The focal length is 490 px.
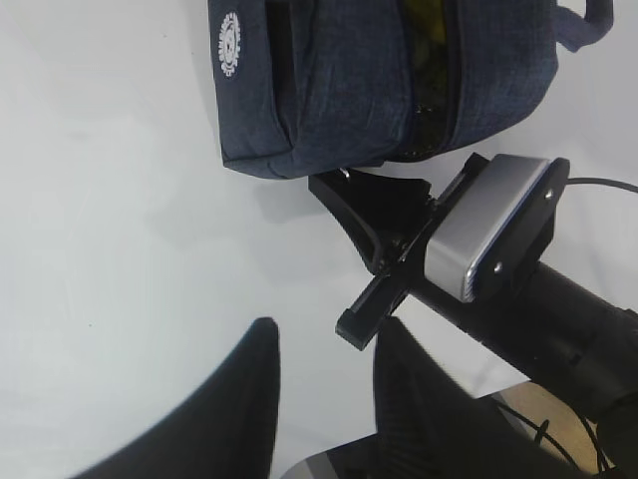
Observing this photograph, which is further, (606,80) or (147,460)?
(606,80)

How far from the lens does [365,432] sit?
385mm

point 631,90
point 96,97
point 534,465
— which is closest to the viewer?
point 534,465

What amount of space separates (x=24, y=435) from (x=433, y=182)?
1.097ft

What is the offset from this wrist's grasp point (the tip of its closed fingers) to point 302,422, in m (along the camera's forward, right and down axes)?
(0.252, -0.015, 0.115)

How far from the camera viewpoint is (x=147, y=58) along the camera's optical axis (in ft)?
1.071

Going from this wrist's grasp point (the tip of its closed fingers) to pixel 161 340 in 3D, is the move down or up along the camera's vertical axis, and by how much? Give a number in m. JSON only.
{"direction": "down", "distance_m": 0.045}

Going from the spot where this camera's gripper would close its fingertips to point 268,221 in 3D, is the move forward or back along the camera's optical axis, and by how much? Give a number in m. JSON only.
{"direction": "forward", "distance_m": 0.233}

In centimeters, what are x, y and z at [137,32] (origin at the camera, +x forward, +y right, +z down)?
(32.4, -11.9, -12.5)

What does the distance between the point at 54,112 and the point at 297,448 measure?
0.952 feet

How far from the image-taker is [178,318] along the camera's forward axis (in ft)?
1.120

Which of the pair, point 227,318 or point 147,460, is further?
point 227,318

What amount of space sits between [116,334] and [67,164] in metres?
0.117

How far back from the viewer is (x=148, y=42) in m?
0.326

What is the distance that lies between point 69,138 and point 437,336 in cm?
30.4

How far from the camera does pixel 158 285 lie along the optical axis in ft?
1.103

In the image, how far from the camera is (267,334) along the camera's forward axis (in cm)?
10.5

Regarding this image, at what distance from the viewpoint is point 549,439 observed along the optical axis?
605 mm

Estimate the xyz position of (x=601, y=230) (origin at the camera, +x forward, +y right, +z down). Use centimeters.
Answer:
(42.6, 24.3, 0.6)

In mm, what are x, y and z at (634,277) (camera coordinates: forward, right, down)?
(439, 280, 48)

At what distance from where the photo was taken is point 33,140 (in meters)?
0.312

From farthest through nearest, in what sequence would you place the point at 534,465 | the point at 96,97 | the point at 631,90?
the point at 631,90 > the point at 96,97 > the point at 534,465

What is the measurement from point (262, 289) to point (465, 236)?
199 millimetres

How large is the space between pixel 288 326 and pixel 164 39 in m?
0.217

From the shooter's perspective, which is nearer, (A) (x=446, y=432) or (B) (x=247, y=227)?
(A) (x=446, y=432)

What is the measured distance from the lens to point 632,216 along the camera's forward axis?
0.433m

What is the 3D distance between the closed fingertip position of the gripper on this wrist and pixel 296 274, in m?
0.242
